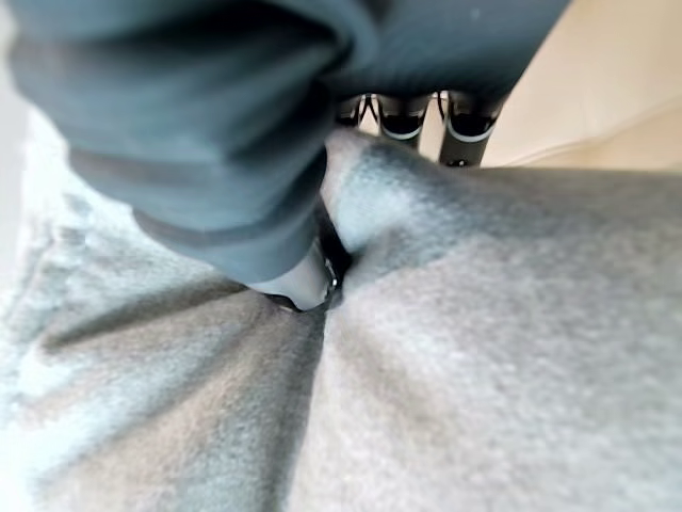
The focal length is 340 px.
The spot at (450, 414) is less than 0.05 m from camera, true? Nope
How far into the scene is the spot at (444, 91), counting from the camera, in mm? 79
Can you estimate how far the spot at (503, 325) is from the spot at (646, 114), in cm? 40.3
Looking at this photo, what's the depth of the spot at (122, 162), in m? 0.053
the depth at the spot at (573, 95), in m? 0.379
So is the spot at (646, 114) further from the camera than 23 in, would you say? Nope
